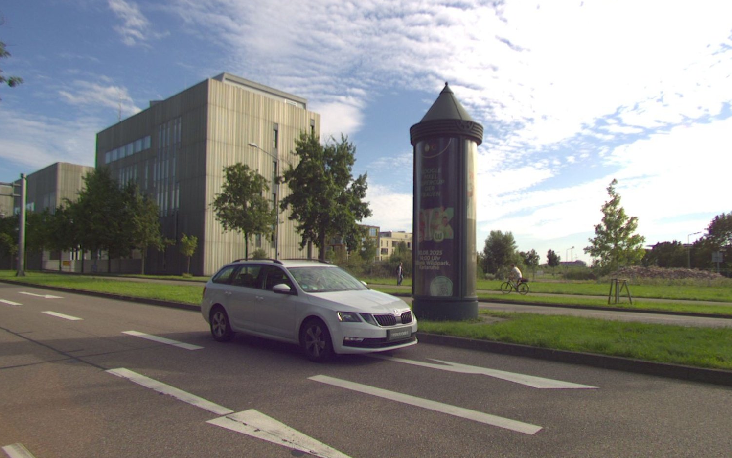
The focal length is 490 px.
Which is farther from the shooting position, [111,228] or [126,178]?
[126,178]

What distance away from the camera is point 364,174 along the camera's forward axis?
36313 mm

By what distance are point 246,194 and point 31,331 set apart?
2973 centimetres

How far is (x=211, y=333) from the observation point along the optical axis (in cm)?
903

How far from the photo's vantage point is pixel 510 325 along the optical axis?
9.43 meters

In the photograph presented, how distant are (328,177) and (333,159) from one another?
1278 millimetres

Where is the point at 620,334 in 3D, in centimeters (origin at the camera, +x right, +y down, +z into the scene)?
(432, 174, 808)

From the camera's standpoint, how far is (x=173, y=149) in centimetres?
6643

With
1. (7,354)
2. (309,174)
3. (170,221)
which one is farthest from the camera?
(170,221)

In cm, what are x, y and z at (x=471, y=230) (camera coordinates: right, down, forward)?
(236, 4, 1080)

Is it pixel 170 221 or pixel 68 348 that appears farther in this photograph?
pixel 170 221

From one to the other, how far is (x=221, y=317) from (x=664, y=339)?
7368mm

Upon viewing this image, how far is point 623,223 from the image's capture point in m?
20.2

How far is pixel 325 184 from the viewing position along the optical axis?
3233cm

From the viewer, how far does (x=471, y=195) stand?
35.5 feet

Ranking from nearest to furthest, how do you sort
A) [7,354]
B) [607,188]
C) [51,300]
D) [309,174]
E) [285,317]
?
[285,317]
[7,354]
[51,300]
[607,188]
[309,174]

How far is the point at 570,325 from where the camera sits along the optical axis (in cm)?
912

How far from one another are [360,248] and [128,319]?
2072 cm

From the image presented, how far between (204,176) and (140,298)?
45330mm

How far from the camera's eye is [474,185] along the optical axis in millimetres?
11050

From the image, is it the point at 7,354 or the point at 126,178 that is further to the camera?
the point at 126,178

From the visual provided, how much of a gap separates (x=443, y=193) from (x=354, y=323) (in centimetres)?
461

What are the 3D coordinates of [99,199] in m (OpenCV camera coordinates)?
(-31.33, -3.34, 58.97)
